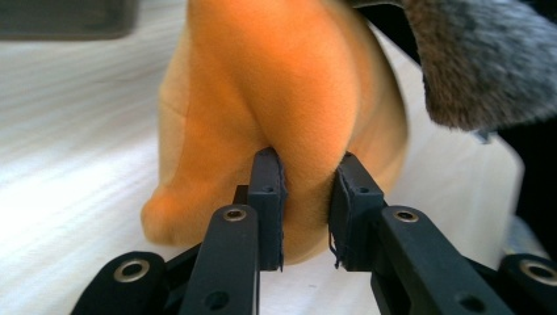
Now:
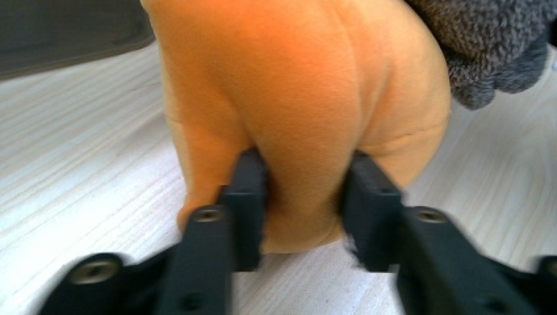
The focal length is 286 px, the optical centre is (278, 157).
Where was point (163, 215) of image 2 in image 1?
[117, 219]
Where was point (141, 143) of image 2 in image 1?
[100, 141]
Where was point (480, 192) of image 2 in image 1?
hidden
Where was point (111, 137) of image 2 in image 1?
[67, 128]
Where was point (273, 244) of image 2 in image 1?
hidden
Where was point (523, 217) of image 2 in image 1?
hidden
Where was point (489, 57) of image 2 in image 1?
moved
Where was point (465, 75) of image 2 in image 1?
moved
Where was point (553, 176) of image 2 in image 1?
[459, 223]
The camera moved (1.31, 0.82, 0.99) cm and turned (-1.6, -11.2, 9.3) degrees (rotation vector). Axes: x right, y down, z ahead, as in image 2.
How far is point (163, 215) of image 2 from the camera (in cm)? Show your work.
Match in image 1: (117, 219)
Lens distortion: small
Without the rotation = (117, 219) rotated by (1.6, 11.2, -9.3) degrees = (195, 225)
Shift in x = 195 - 163 = 32 px
Pixels from centre = 195 - 278 = -83 px
Depth = (focal length * move right - pixels from centre * move ahead) / shift = (286 * 1.31 - (-83) * 0.99) / 32 = (374.66 - (-82.17)) / 32 = 456.83 / 32 = 14.3 cm
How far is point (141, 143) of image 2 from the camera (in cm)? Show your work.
Match in image 1: (100, 141)
Lens distortion: small
Without the rotation = (100, 141) rotated by (1.6, 11.2, -9.3) degrees = (169, 157)
Shift in x = 169 - 141 = 28 px
Pixels from centre = 169 - 278 = -109 px
Depth = (focal length * move right - pixels from centre * move ahead) / shift = (286 * 1.31 - (-109) * 0.99) / 28 = (374.66 - (-107.91)) / 28 = 482.57 / 28 = 17.2 cm
